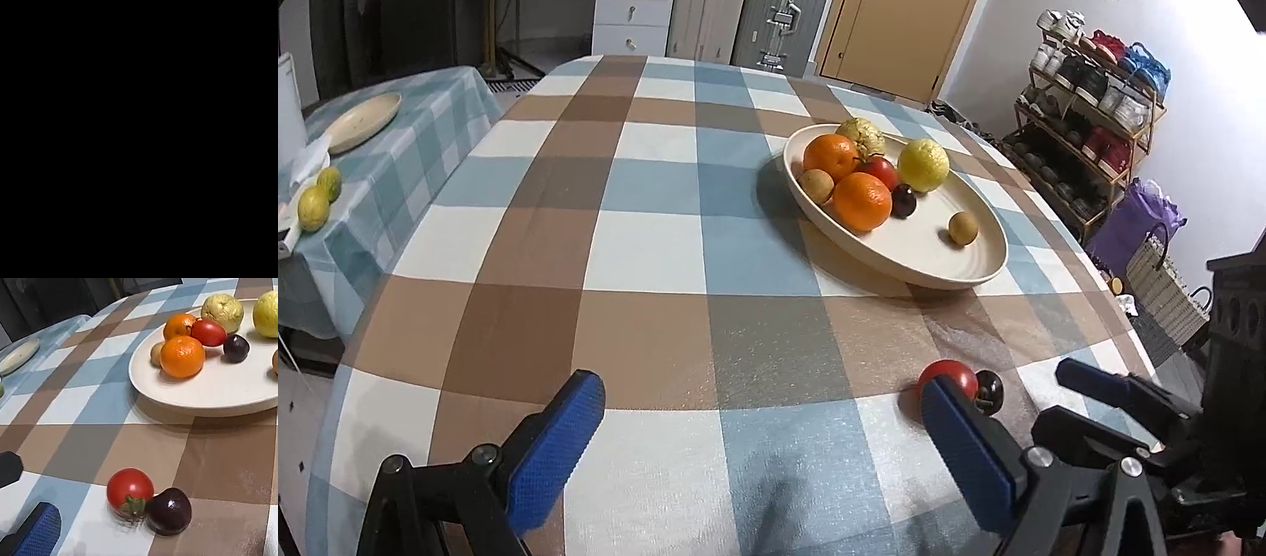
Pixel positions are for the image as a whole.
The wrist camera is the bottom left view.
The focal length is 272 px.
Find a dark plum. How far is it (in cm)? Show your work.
Location: (169, 510)
Edges: (157, 494), (180, 533)
Size in the image = sqrt((180 - 157)**2 + (533 - 494)**2) = 45 px
Real size ~ 2.6 cm
Depth = focal length * real size / size in the image = 272 * 2.6 / 45 = 15.7 cm
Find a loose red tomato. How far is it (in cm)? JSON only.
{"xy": [130, 489], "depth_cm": 15.5}
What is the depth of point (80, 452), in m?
0.23
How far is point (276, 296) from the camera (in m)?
0.23
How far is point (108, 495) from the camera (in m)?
0.16
